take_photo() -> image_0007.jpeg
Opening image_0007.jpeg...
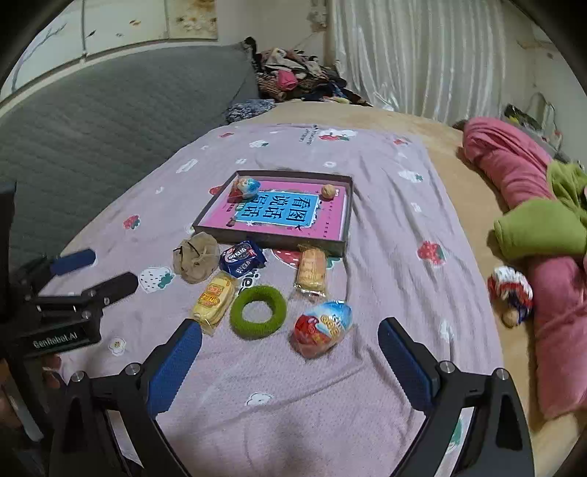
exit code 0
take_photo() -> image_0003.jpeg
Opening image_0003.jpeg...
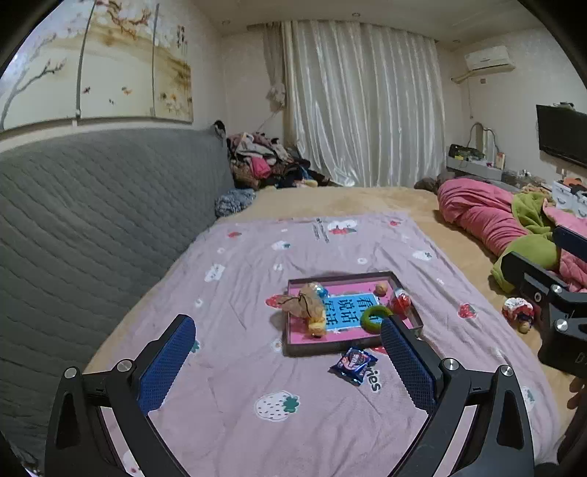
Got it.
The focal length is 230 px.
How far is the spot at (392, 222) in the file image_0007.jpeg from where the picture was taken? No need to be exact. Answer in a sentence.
Its depth is about 43 cm.
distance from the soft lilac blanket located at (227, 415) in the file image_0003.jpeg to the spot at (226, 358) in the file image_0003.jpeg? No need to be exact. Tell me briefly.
approx 13 cm
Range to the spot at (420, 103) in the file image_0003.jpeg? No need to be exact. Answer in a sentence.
It's roughly 219 cm from the lens.
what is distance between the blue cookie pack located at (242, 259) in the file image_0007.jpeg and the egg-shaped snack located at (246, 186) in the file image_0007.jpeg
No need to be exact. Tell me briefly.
Straight line: 21 cm.
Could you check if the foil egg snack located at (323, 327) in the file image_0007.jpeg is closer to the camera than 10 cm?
no
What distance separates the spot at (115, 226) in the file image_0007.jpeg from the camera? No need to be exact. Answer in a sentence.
The camera is 48 cm from the spot at (115, 226) in the file image_0007.jpeg.
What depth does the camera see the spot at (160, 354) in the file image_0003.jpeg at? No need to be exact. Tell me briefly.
7 cm from the camera.
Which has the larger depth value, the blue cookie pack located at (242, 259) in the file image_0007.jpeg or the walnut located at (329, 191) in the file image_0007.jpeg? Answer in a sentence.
The more distant is the walnut.
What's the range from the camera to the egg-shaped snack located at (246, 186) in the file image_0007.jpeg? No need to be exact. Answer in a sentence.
I'd estimate 49 cm.
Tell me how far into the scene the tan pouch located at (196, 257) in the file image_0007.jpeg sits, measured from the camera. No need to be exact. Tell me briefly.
36 cm or so.
